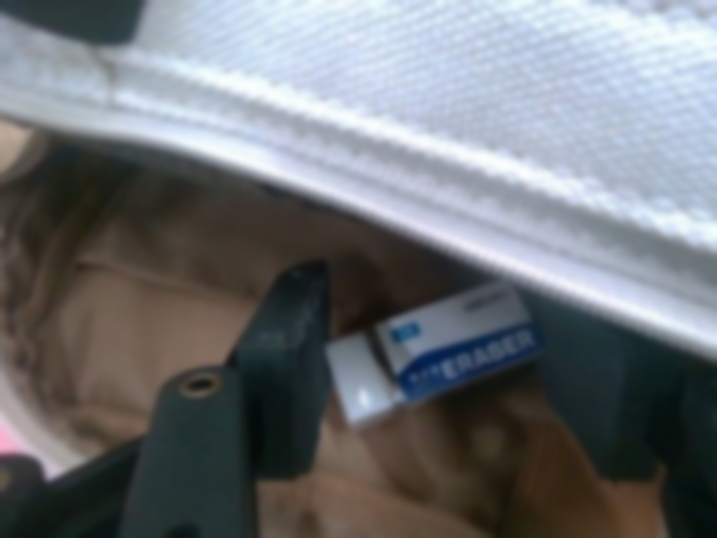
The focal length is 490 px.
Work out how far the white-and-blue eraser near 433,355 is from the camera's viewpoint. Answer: 83 millimeters
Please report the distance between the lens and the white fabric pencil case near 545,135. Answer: 52 millimeters
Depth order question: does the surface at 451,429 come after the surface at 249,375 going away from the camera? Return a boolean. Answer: true
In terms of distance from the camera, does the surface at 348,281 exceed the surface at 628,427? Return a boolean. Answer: true
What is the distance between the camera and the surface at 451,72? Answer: 53 millimeters
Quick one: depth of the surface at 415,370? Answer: 82 millimeters
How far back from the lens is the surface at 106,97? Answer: 70 millimeters
